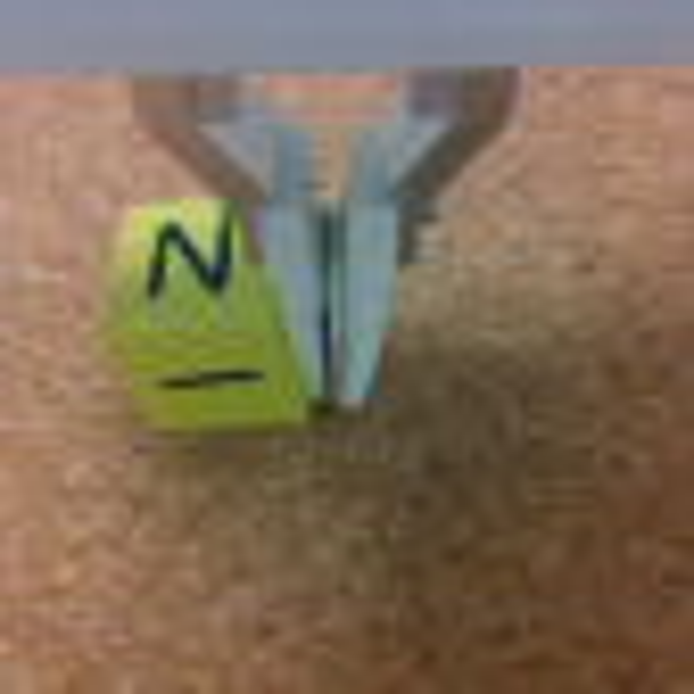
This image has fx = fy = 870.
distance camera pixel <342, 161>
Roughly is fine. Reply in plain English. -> The z-distance from the camera to pixel <342, 161> is 0.23 meters.
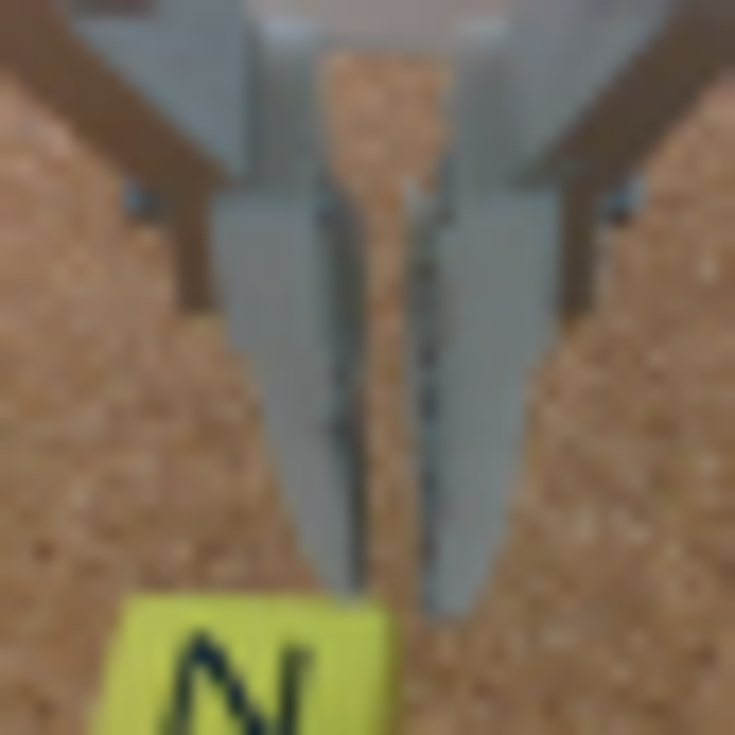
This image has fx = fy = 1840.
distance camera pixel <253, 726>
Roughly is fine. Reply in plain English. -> The z-distance from the camera to pixel <253, 726> is 0.21 meters.
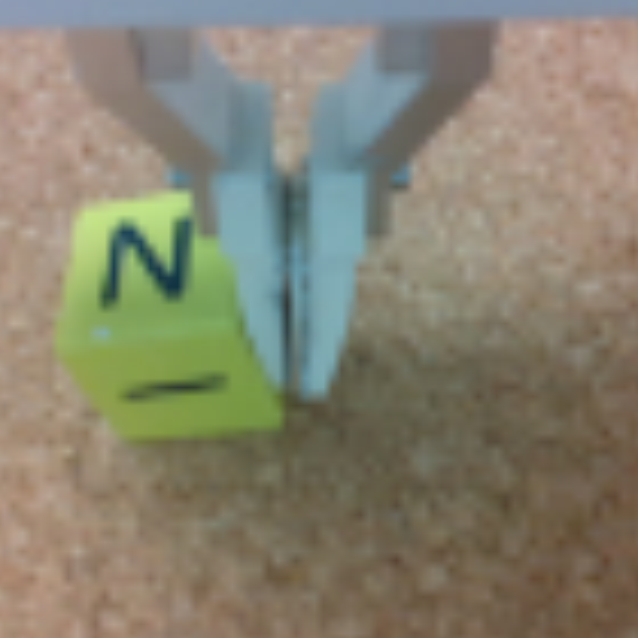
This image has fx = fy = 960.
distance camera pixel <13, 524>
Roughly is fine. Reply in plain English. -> The z-distance from the camera to pixel <13, 524> is 0.19 meters.
